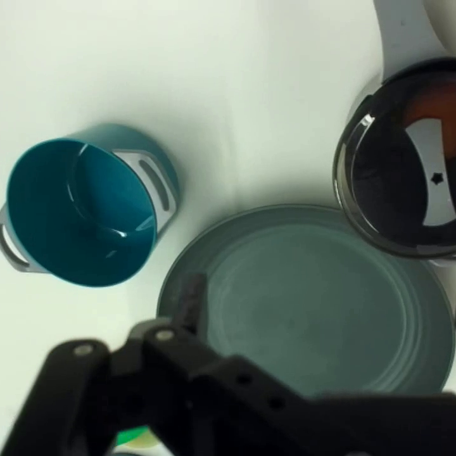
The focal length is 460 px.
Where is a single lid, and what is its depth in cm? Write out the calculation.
Pixel: (434, 168)
Edge pixels: (433, 71), (433, 257)
Size in the image = 257 - 71 = 186 px
True size: about 11.6 cm
Distance from the camera = focal length * true size / size in the image = 460 * 11.6 / 186 = 28.7 cm
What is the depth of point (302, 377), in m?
0.45
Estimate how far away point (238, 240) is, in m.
0.40
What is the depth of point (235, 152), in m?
0.38
